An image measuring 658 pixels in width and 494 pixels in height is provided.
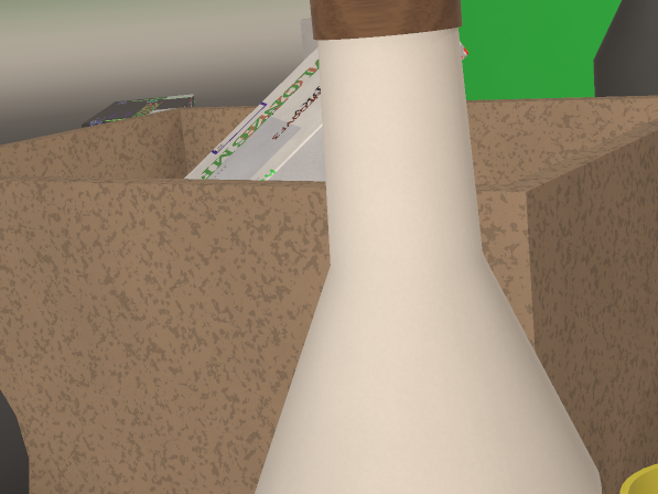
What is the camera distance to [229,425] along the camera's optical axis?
1.639 ft

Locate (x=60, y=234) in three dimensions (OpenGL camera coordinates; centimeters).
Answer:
(-12.1, 0.6, -53.0)

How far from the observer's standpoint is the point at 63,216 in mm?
526

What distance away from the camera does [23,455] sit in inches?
15.46

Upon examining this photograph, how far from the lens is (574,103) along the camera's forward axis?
64.2cm

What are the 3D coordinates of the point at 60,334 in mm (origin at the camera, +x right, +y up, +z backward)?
(-125, -41, -546)

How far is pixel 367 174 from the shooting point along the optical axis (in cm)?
22.9

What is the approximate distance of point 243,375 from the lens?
48.8cm

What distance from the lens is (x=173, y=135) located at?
79.6cm

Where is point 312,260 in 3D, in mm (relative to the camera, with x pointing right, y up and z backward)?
(-6, -5, -454)

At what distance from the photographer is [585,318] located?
447mm

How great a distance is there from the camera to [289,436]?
0.243 meters
